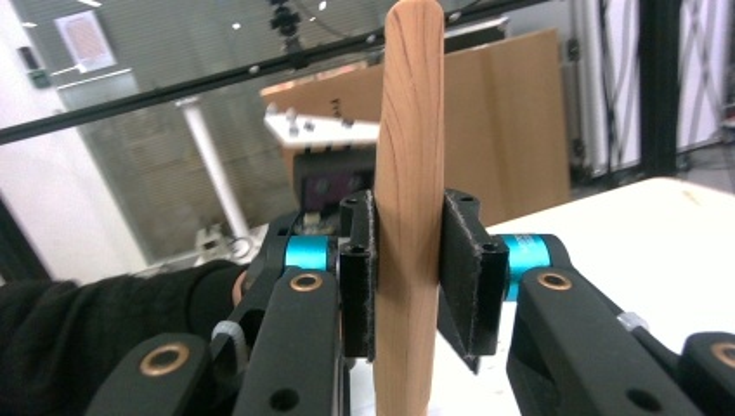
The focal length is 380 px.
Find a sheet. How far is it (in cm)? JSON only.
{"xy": [84, 40], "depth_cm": 216.6}
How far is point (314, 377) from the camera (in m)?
0.05
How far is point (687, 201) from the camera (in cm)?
51.8
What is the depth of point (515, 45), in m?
1.71
